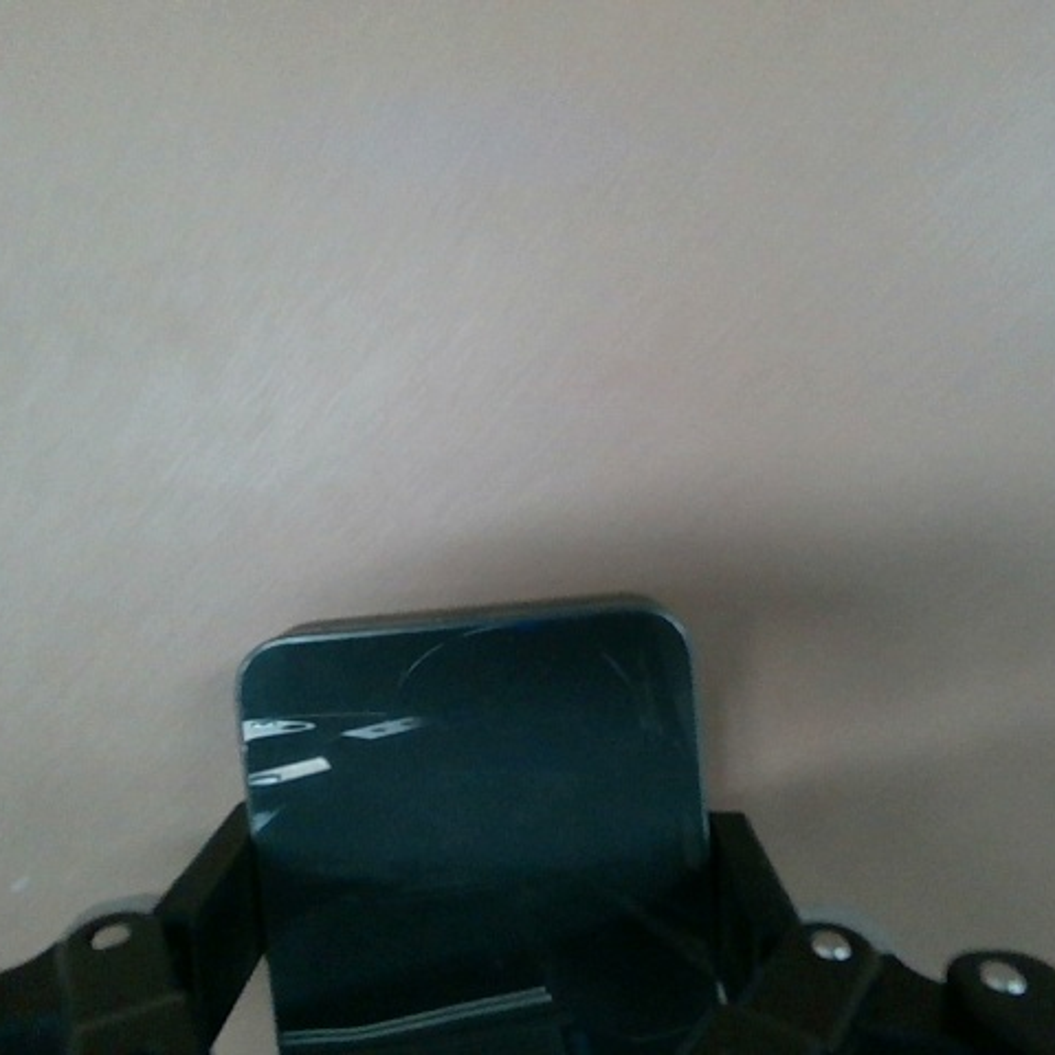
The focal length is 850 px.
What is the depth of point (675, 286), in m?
0.16
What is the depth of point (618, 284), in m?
0.16
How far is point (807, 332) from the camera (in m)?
0.16
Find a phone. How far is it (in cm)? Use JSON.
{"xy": [480, 818], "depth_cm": 13.9}
